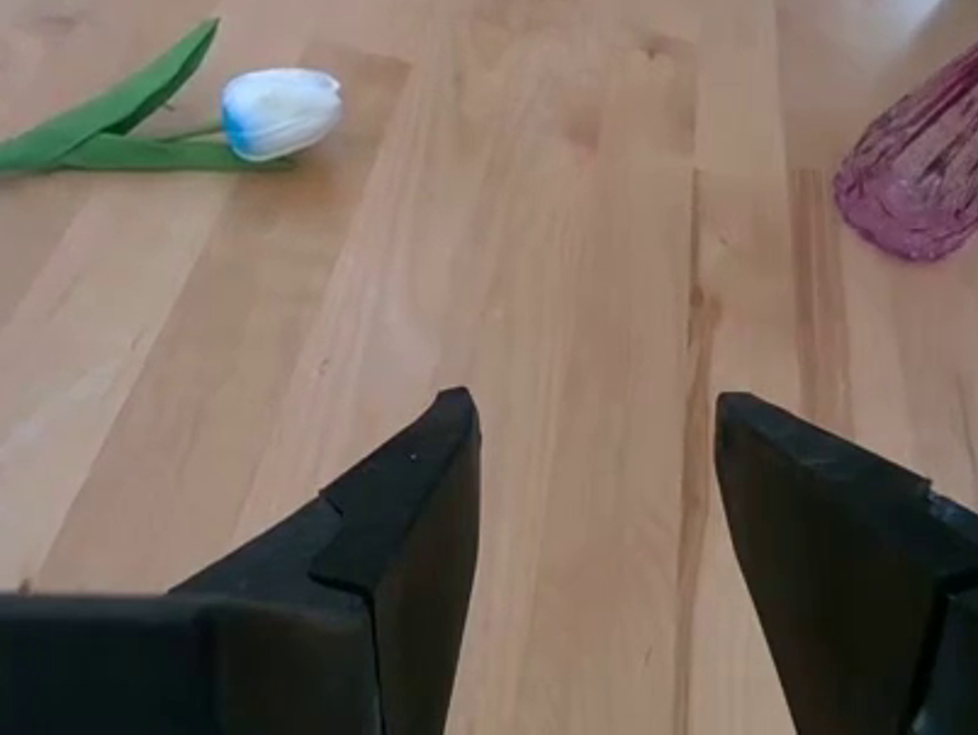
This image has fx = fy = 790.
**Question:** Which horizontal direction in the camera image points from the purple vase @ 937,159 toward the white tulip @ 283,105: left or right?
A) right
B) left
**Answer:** B) left

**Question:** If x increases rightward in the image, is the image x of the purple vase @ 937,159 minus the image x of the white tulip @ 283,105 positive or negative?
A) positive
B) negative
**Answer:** A) positive

